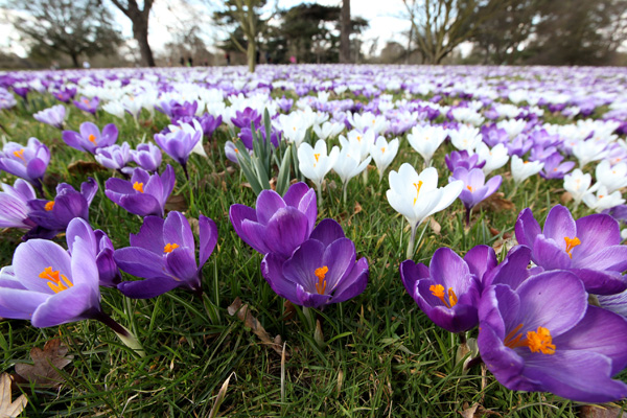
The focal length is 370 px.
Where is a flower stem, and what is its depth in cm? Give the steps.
Location: (121, 333)
Edges: (98, 312), (145, 354)
Apparent size = √((145 - 98)² + (354 - 312)²) = 63 px
Real size ≈ 3.5 cm
Distance from the camera = focal length × real size / apparent size = 370 × 3.5 / 63 = 20.6 cm
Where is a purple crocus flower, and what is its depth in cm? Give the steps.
Location: (318, 269)
Edges: (265, 279), (366, 259)
Apparent size = √((366 - 265)² + (279 - 259)²) = 103 px
Real size ≈ 5.8 cm
Distance from the camera = focal length × real size / apparent size = 370 × 5.8 / 103 = 20.8 cm
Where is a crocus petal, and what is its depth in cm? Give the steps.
Location: (66, 307)
Edges: (30, 321), (93, 296)
Apparent size = √((93 - 30)² + (321 - 296)²) = 68 px
Real size ≈ 3.1 cm
Distance from the camera = focal length × real size / apparent size = 370 × 3.1 / 68 = 16.9 cm
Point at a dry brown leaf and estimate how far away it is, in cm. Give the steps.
Location: (45, 365)
Edges: (18, 382), (67, 348)
Apparent size = √((67 - 18)² + (382 - 348)²) = 60 px
Real size ≈ 3.8 cm
Distance from the camera = focal length × real size / apparent size = 370 × 3.8 / 60 = 23.4 cm
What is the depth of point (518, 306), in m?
0.17
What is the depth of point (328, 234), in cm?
21.6
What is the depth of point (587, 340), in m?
0.17
